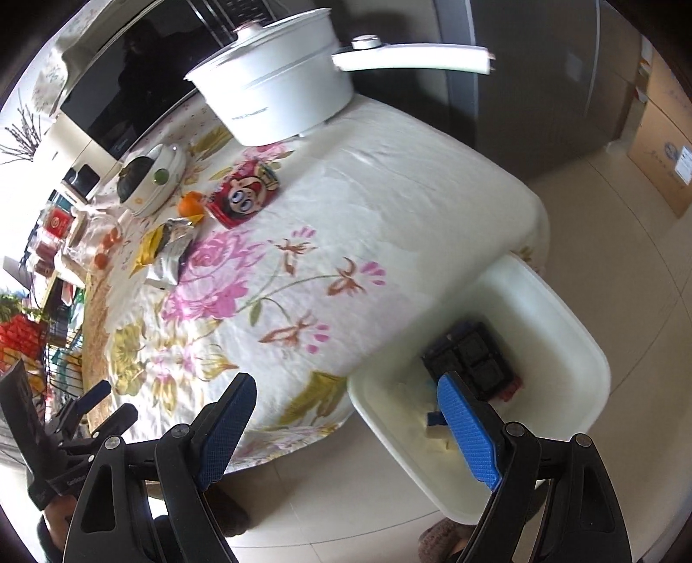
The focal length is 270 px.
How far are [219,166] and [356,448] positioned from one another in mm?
573

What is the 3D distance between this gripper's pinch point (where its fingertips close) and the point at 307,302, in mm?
113

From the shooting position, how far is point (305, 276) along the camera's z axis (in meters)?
0.24

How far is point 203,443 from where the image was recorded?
66mm

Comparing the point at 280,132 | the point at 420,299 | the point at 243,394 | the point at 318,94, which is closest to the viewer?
the point at 243,394

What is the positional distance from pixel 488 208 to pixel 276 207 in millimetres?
228

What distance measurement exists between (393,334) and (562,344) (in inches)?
8.29

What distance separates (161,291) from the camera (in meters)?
0.32

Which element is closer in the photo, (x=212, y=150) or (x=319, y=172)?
(x=319, y=172)

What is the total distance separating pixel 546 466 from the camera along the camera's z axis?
0.05 metres

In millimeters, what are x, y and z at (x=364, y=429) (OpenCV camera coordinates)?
(32, 236, 466)

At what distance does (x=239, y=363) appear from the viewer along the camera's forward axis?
229 mm

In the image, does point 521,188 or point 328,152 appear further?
point 328,152

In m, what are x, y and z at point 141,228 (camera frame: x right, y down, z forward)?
(-0.428, -0.159, 0.412)

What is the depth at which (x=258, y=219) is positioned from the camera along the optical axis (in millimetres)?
290

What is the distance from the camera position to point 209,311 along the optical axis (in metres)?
0.26

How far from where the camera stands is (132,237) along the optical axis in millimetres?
414

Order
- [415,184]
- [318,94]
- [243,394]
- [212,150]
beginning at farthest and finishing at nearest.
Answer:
1. [212,150]
2. [318,94]
3. [415,184]
4. [243,394]

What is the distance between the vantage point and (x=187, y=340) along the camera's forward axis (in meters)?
0.27

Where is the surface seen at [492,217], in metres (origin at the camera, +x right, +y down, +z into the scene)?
(0.130, -0.078, 0.205)

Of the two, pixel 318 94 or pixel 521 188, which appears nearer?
pixel 521 188

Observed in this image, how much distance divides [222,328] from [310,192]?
176mm

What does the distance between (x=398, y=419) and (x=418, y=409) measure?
142mm

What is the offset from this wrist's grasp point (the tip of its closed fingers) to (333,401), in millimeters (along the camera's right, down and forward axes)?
(-18, 72, 156)

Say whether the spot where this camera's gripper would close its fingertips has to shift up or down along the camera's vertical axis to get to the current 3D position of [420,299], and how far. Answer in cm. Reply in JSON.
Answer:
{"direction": "up", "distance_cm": 4.0}

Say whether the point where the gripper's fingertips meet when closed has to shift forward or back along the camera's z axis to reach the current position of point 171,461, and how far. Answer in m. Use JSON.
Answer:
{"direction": "back", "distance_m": 0.076}

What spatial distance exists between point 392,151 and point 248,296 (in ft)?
0.75
